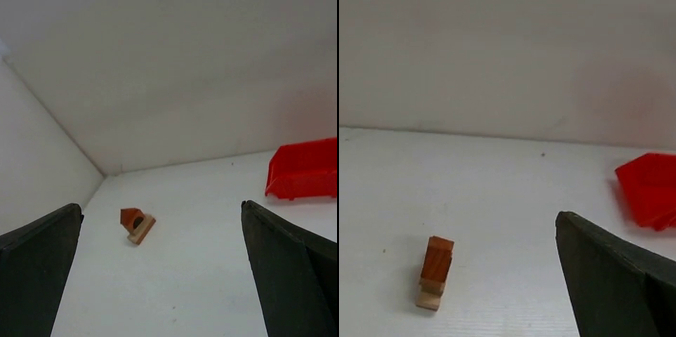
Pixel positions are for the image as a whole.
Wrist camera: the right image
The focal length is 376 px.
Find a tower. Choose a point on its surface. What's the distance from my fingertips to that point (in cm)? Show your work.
Where the fingertips would meet: pixel (442, 218), depth ≈ 14.9 cm
Tower: pixel (434, 273), depth ≈ 46.2 cm
Forward = object depth - fingertip depth = 46.2 - 14.9 = 31.3 cm
Right of the fingertips ≈ -2.3 cm
Down from the fingertips ≈ 10.2 cm
Total distance = √(forward² + right² + down²) = √(31.3² + (-2.3)² + 10.2²) = 33.0 cm
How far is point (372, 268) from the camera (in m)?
0.532
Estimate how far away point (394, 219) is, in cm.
58.7
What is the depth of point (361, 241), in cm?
55.4
